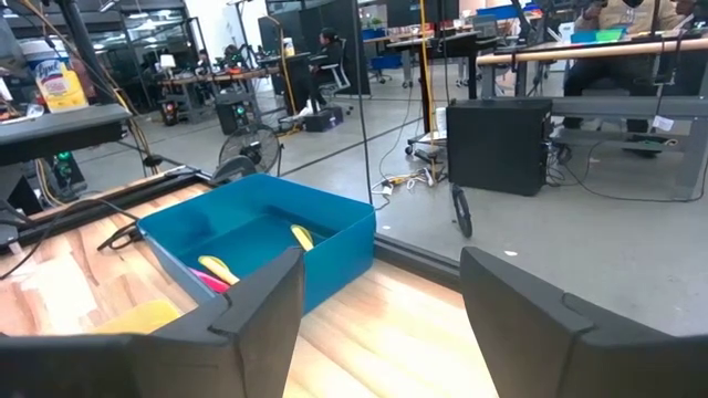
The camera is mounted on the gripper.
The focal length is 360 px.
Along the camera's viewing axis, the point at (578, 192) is 90.0 in out.
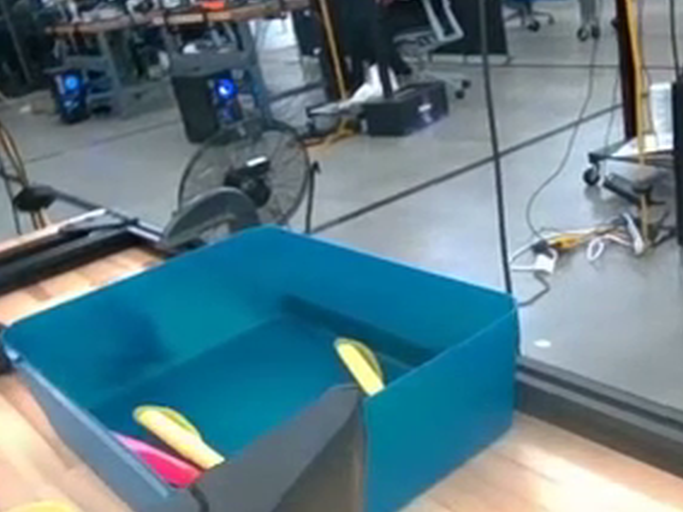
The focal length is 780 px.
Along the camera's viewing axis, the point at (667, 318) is 84.8 in out.
